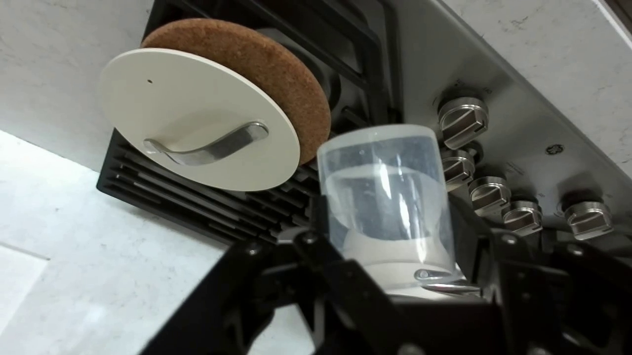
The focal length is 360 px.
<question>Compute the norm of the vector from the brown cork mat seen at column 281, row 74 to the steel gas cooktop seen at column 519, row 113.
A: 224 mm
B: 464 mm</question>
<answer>A</answer>
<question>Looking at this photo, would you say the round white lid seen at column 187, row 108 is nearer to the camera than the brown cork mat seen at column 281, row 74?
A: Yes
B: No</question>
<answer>B</answer>
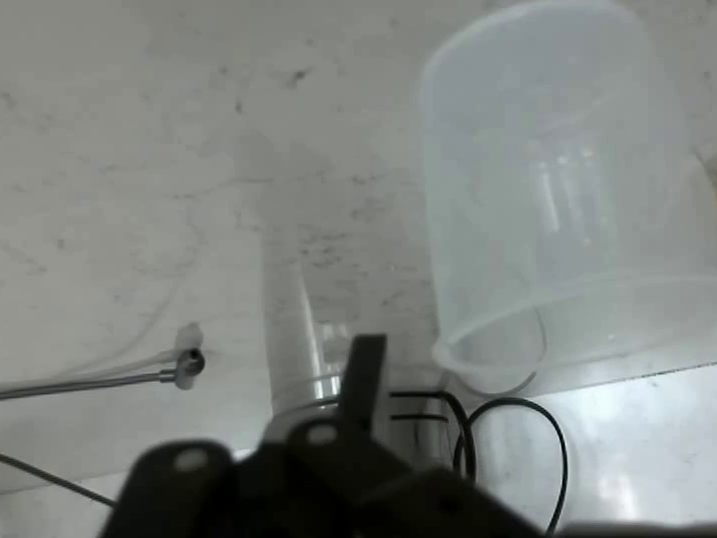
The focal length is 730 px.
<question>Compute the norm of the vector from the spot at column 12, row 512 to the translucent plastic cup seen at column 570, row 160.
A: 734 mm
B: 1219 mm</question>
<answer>A</answer>
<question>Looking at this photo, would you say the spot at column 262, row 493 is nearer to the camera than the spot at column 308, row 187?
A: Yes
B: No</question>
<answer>A</answer>
